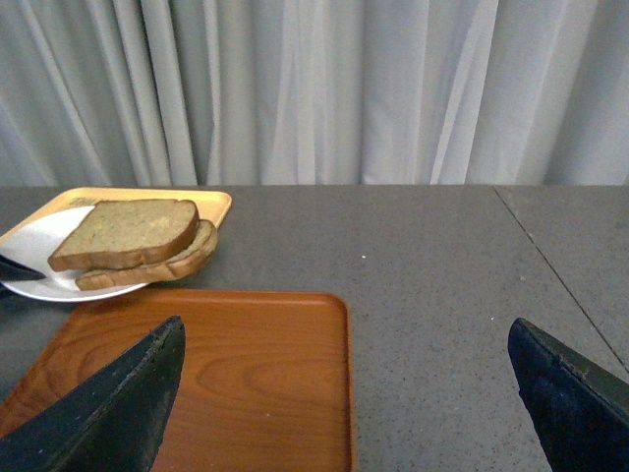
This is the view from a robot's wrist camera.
In this wrist-cam shot, is the top slice on the left or the right side of the fingers? Reply in plain English.
Relative to my fingers, the top slice is on my left.

Depth reading at the top slice in centimeters? Reply in plain English.
The distance from the camera to the top slice is 45.0 centimetres.

